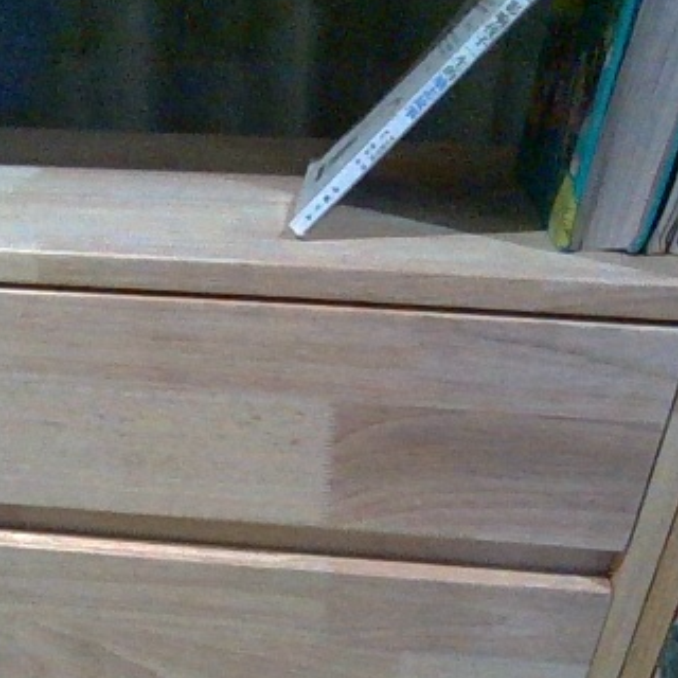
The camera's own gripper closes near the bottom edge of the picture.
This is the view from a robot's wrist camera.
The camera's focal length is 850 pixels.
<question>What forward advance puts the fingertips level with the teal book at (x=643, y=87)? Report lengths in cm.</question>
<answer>33.0 cm forward.</answer>
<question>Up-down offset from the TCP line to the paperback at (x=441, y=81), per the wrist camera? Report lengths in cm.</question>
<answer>Just 3.1 cm up.</answer>
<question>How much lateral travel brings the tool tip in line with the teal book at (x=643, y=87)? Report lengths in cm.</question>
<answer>Probably 16.7 cm right.</answer>
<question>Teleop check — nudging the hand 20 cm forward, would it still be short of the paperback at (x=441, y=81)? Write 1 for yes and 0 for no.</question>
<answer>1</answer>
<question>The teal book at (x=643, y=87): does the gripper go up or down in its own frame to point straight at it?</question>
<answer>It's up.</answer>
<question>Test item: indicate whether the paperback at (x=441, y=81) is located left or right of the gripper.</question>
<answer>Should be right.</answer>
